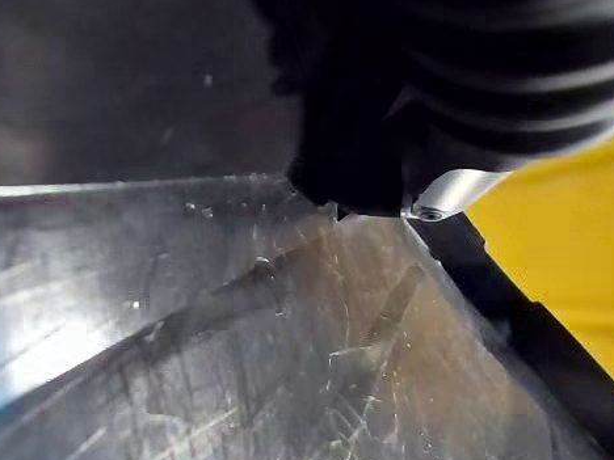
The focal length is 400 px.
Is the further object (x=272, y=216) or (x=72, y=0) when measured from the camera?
(x=272, y=216)

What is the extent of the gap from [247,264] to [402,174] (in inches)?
1.69

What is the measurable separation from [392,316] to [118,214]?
93 millimetres

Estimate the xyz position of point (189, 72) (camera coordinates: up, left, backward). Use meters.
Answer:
(0.025, 0.019, -0.063)

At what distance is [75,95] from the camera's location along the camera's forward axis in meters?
0.055

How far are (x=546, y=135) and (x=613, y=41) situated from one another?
0.019 m

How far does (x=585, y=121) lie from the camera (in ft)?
0.222

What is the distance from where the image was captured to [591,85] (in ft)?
0.202

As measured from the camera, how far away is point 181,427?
0.067m

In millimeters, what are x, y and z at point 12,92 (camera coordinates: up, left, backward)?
(18, 38, -50)

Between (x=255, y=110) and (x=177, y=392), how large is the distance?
0.056m

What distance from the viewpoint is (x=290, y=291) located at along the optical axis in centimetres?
10.3

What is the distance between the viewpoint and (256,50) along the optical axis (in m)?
0.067

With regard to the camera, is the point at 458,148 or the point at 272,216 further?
the point at 272,216

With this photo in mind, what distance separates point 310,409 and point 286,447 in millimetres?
11

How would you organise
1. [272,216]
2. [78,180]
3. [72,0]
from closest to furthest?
[72,0] → [78,180] → [272,216]

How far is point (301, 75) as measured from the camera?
7.8cm

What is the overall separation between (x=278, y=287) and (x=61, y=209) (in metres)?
0.052

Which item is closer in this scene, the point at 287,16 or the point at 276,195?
the point at 287,16

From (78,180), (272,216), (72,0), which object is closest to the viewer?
(72,0)

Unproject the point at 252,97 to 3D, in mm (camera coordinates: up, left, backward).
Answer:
(25, 11, -76)

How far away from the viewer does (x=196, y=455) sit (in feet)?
0.220

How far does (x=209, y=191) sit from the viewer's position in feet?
0.303
